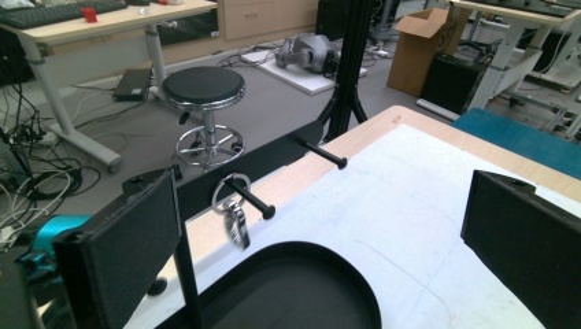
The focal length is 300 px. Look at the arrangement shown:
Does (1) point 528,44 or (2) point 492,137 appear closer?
(2) point 492,137

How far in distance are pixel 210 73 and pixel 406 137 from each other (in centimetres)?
91.0

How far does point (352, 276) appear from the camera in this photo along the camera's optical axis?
323mm

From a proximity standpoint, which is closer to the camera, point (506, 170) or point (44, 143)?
point (506, 170)

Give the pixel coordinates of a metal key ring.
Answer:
(235,206)

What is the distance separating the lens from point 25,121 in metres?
1.62

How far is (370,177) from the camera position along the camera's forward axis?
1.586 ft

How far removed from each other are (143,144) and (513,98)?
2619 mm

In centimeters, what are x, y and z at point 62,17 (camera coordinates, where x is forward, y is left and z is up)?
(103.5, 80.1, 51.7)

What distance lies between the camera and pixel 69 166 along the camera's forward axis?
1399 mm

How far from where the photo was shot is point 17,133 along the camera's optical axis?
149.7 centimetres

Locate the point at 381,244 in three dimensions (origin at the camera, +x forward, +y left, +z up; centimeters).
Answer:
(38.0, -11.6, -10.3)

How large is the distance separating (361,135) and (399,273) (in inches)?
12.95

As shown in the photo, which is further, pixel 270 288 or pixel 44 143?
pixel 44 143

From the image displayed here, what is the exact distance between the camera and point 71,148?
1507 mm

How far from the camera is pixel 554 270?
0.208ft

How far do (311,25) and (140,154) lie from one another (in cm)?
257.3

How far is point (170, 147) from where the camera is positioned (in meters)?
1.58
